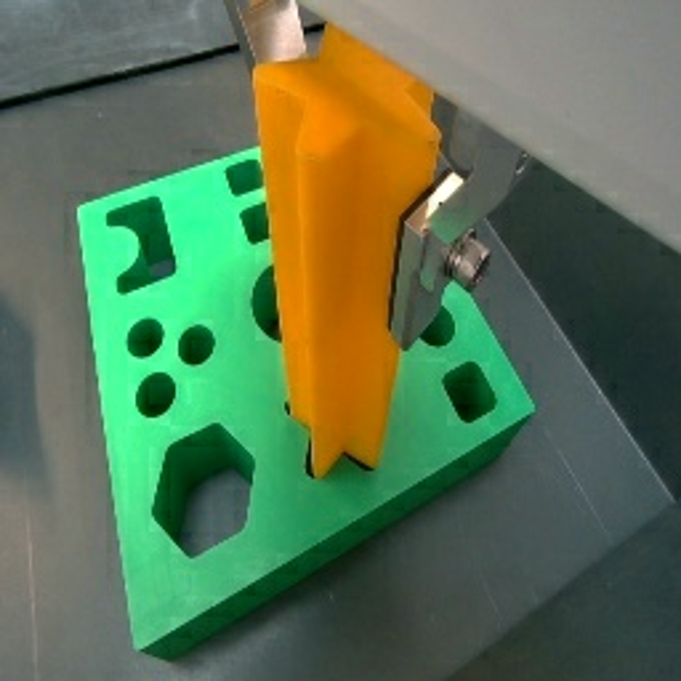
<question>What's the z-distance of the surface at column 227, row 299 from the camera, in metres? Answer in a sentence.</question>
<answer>The camera is separated from the surface at column 227, row 299 by 0.263 metres.</answer>
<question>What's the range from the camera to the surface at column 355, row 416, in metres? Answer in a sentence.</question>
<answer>Measured from the camera, the surface at column 355, row 416 is 0.195 metres away.</answer>
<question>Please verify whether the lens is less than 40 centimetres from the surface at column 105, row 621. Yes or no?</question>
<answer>Yes.</answer>
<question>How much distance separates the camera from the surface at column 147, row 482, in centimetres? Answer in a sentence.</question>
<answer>Relative to the camera, the surface at column 147, row 482 sits at a depth of 21.1 centimetres.</answer>
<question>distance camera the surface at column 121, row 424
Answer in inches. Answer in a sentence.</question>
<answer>Seen from the camera, the surface at column 121, row 424 lies at a depth of 8.8 inches.</answer>
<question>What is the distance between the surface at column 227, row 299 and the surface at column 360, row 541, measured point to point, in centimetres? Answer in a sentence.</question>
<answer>The surface at column 227, row 299 and the surface at column 360, row 541 sit about 13.7 centimetres from each other.</answer>
